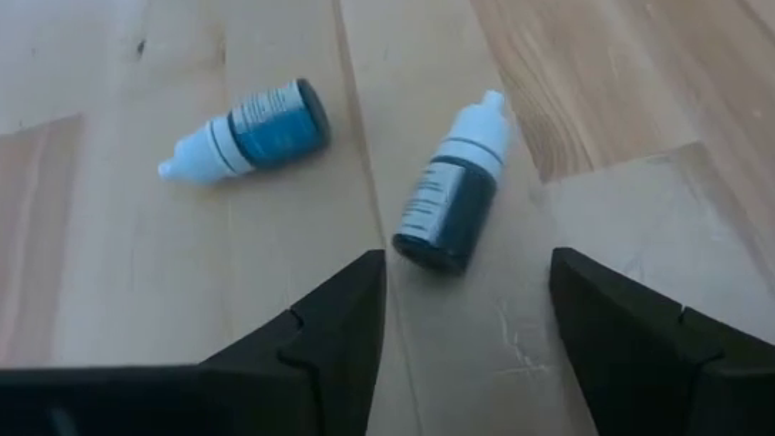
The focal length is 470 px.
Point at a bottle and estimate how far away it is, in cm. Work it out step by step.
Position in the image: (448, 205)
Opposite edges: (427, 165), (493, 193)
Size in pixels = √((493 - 427)² + (193 - 165)²) = 72 px
True size ≈ 1.6 cm
Depth = focal length × true size / size in pixels = 470 × 1.6 / 72 = 10.4 cm
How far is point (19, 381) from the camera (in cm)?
3.5
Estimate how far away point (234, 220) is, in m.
0.125
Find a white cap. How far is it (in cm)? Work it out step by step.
Position in the image: (207, 161)
Opposite edges: (187, 136), (212, 182)
Size in pixels = √((212 - 187)² + (182 - 136)²) = 52 px
True size ≈ 1.4 cm
Depth = focal length × true size / size in pixels = 470 × 1.4 / 52 = 12.7 cm
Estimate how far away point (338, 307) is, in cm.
7.6
